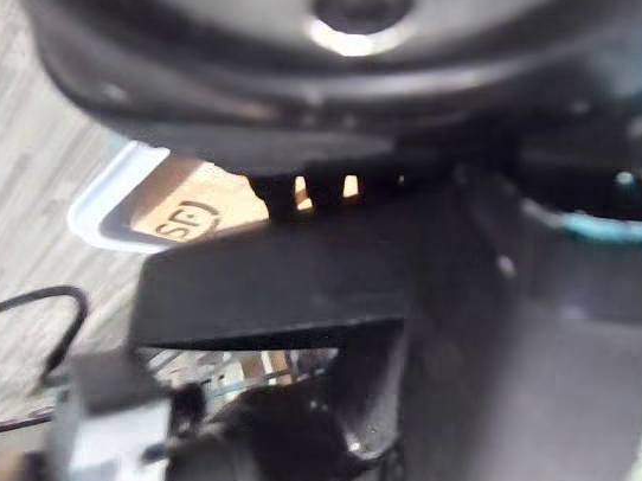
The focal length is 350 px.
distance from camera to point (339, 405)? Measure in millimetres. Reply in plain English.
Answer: Maybe 141mm.
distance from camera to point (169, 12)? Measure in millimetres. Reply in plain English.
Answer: Maybe 43mm.
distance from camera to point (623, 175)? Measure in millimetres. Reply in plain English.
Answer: Maybe 44mm.
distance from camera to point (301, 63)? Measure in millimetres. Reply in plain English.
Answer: Maybe 45mm.
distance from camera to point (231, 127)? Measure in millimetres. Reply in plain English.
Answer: Maybe 54mm.
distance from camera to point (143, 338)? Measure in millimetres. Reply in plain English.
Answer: Maybe 116mm.
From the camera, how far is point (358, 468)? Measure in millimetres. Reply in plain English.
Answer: Somewhere near 138mm.
